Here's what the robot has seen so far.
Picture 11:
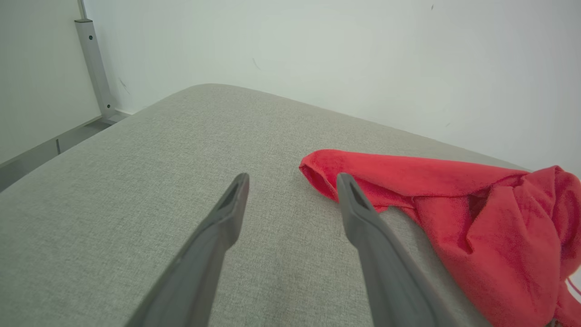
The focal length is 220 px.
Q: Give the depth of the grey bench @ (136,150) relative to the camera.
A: 10.2 inches
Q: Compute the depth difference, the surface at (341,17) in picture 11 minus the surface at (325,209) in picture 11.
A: 11.5 inches
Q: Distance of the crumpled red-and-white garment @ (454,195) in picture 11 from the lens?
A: 8.5 inches
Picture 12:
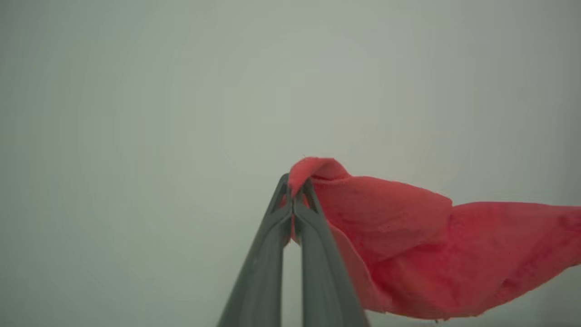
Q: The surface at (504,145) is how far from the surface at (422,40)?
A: 11.9 inches
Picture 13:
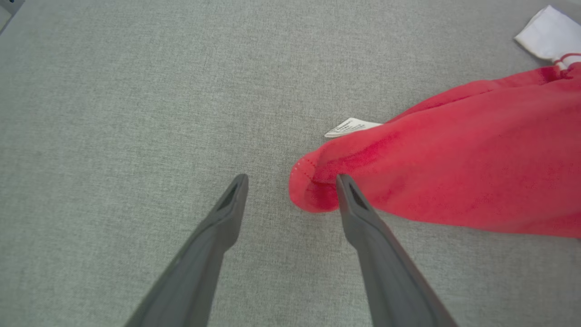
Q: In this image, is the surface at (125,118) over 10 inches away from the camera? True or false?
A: false
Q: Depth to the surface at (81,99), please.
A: 6.0 inches
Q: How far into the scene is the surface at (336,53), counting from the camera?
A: 6.6 inches
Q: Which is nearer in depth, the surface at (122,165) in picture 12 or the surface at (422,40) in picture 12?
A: the surface at (122,165) in picture 12
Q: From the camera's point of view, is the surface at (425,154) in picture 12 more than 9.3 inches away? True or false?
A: true
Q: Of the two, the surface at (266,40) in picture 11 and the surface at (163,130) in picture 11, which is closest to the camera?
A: the surface at (163,130) in picture 11
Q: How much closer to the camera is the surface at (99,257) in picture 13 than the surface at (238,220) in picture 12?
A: 11.0 inches
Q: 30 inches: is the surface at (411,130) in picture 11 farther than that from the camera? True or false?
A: false
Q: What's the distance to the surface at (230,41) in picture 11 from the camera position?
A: 23.5 inches
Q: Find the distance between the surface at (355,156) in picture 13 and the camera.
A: 4.9 inches
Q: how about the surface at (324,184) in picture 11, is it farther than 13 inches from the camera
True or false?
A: false
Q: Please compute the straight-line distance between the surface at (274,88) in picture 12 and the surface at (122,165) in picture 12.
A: 11.3 inches
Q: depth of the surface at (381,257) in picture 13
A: 2.6 inches
